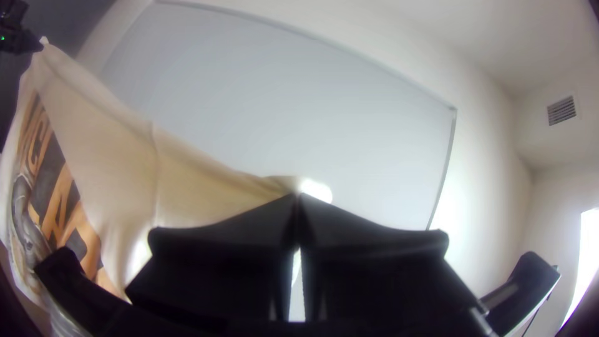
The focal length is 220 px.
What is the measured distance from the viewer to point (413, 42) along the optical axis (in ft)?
2.90

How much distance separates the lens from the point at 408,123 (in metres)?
0.79

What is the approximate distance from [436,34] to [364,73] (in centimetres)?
58.2

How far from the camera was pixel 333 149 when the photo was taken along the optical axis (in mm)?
733

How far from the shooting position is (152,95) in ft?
2.24

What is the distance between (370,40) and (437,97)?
0.41 meters

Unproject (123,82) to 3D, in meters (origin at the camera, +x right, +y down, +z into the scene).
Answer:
(-0.770, -0.263, 0.668)

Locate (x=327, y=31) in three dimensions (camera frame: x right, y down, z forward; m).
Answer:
(0.119, -0.478, 0.826)

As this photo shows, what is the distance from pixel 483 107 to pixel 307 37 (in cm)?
106.6

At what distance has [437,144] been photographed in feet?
2.62

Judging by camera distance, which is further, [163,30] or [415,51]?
[415,51]

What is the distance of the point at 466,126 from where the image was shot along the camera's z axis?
33.45 inches

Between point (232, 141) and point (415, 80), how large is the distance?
2.656ft

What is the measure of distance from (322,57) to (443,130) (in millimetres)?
623

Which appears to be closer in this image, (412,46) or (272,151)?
(272,151)

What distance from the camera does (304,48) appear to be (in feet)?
2.60

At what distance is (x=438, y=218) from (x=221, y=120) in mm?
967

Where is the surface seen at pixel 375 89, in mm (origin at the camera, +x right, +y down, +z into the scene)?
(297, -212, 794)

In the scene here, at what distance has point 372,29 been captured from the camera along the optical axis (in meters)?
0.86

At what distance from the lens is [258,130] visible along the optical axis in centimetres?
71.2

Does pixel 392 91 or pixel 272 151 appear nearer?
pixel 272 151
